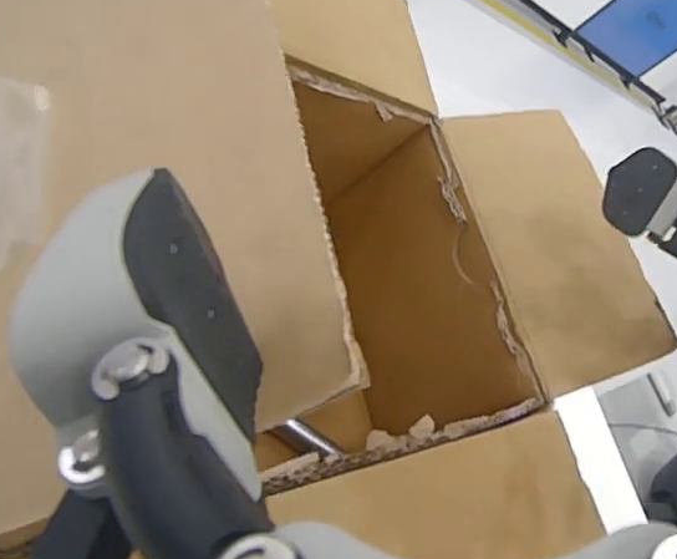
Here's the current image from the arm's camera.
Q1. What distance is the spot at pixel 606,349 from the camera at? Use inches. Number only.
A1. 16.4

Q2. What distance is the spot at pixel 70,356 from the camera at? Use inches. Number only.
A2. 3.4

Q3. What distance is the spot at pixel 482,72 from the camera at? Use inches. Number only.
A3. 109.6

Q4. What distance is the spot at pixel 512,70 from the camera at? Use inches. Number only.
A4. 122.0

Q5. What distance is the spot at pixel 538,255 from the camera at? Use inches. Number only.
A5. 17.3

